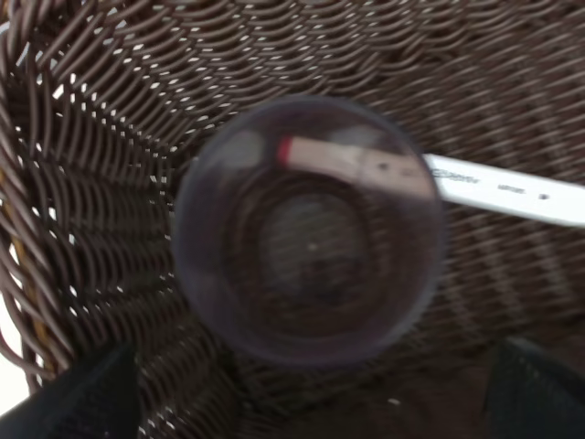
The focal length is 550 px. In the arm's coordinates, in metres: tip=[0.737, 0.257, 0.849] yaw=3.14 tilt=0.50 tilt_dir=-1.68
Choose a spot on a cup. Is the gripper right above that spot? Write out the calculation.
Cup: pixel (308, 231)
Where the gripper would land: (305, 346)
Gap right in the picture ~ 0.009 m
Gap up in the picture ~ 0.037 m
Picture right, in the arm's axes = (cos(yaw), sin(yaw)) = (cos(3.14), sin(3.14)) = (-1.000, 0.002)
Picture up, in the arm's axes = (-sin(yaw), cos(yaw)) = (-0.002, -1.000)
Move = gap right * picture right + gap up * picture up = 0.009 * (-1.000, 0.002) + 0.037 * (-0.002, -1.000) = (-0.009, -0.037) m
Target = tip + move = (0.737, 0.257) + (-0.009, -0.037) = (0.728, 0.220) m
Length of the move = sqrt((-0.009)**2 + (-0.037)**2) = 0.038 m
Lined up (within 0.02 m)? 0.038 >= 0.02, so no
